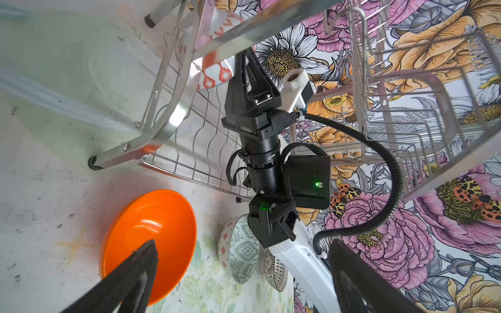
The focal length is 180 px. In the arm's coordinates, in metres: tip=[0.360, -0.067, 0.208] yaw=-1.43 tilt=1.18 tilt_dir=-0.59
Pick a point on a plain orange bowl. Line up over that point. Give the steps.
Plain orange bowl: pixel (170, 225)
Where the gripper would land: (111, 233)
Error right in the picture ~ 0.085 m
Error up in the picture ~ -0.001 m
Picture right, in the arm's axes = (cos(yaw), sin(yaw)) = (cos(-1.43), sin(-1.43)) = (0.140, -0.990)
Picture up, in the arm's axes = (-sin(yaw), cos(yaw)) = (0.990, 0.140)
Move = error right * picture right + error up * picture up = 0.085 * (0.140, -0.990) + (-0.001) * (0.990, 0.140) = (0.011, -0.084) m
Goal = tip + move = (0.360, -0.067) + (0.011, -0.084) = (0.371, -0.151) m
Distance to move = sqrt(0.011**2 + (-0.084)**2) = 0.085 m
Lined up to begin with (within 0.02 m)? 0.085 >= 0.02, so no
